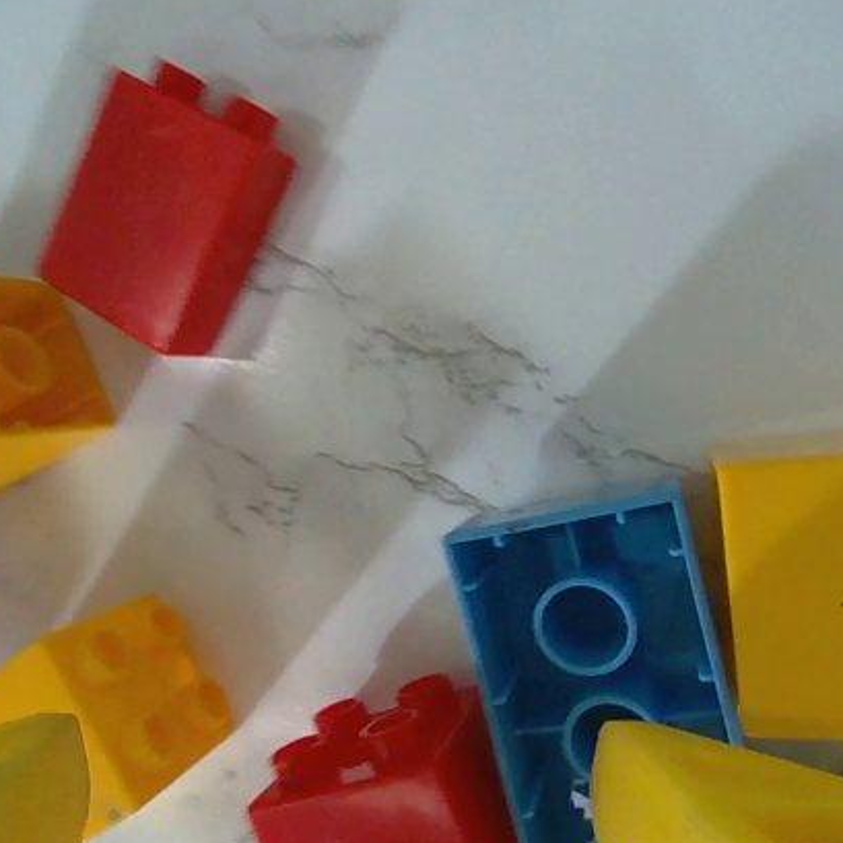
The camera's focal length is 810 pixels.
If the gripper is at the image centre, which way, left or right, must it move in the image to get away from the upturned blue brick located at [594, 658]? Answer in JSON.
Answer: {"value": "left"}
A horizontal line sweeps up the photo from the bottom edge. Which of the red brick located at [388, 835] or the upturned blue brick located at [594, 658] does it touch first? Answer in JSON.
Answer: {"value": "the red brick"}
Is it true or false that the red brick located at [388, 835] lies on the side of the upturned blue brick located at [594, 658] opposite the left? Answer in JSON.
Answer: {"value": "false"}
